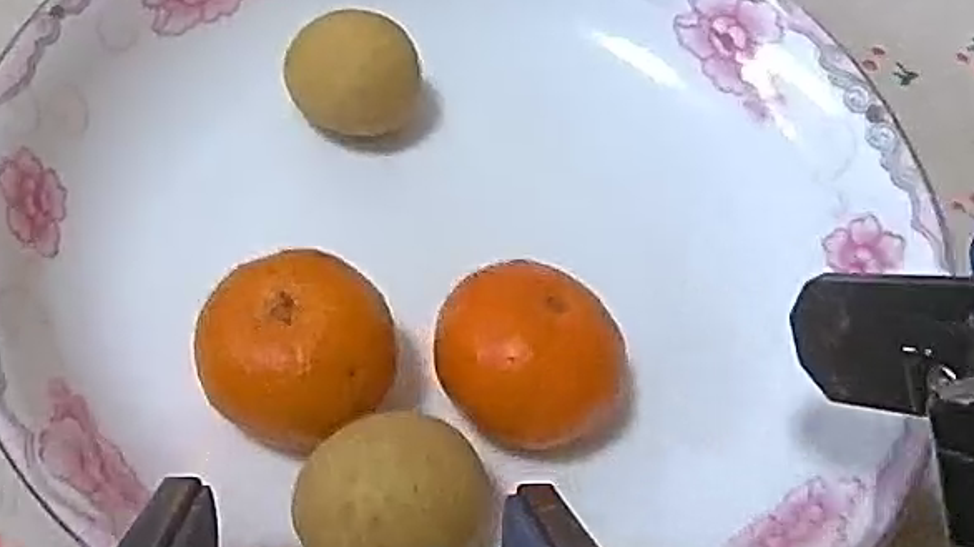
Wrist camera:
> Would panning the wrist camera slightly left bring the white flowered plate near 642,118 nearer the image centre? Answer in JSON.
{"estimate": "no"}
> Looking from the bottom of the picture upward, is the orange near 291,330 seen earlier than the yellow fruit near 393,494? Answer in JSON.
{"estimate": "no"}
